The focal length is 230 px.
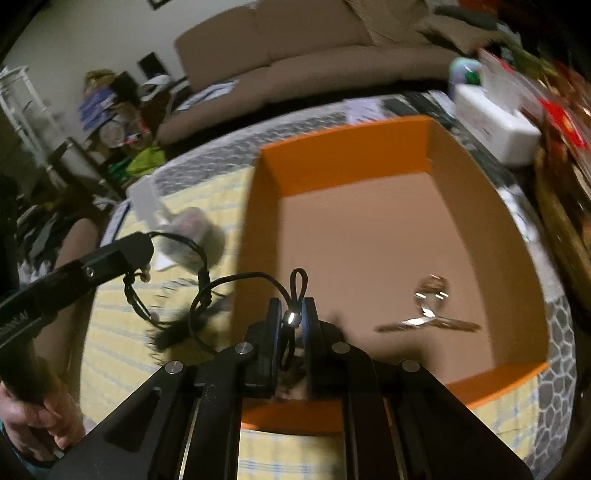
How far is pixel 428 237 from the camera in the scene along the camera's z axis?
9.31 inches

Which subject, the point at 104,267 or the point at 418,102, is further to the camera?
the point at 418,102

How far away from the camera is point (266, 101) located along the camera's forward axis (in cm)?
85.8

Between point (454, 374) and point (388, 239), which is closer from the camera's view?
point (454, 374)

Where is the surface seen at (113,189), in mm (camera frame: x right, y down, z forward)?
(-1088, -339, 1056)

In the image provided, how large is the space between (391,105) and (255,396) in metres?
0.546

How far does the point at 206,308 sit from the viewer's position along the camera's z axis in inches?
10.75

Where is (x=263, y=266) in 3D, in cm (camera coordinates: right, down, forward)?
(-2.8, 2.2, 23.8)

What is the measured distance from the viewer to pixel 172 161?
1.951 ft

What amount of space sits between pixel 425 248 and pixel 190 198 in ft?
1.404

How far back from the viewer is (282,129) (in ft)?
1.564

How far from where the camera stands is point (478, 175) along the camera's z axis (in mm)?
162

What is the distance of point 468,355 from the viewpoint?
154 mm

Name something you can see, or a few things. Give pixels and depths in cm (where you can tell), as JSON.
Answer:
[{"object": "yellow checked cloth", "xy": [111, 355], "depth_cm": 28.4}, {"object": "thin black cord", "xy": [241, 276]}, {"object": "metal hair clip", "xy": [431, 313], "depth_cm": 18.4}, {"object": "orange box", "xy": [344, 154], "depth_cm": 27.7}]

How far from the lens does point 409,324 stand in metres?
0.192

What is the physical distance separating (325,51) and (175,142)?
38.11 inches

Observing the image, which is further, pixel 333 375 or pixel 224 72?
pixel 224 72

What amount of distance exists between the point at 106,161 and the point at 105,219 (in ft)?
3.140
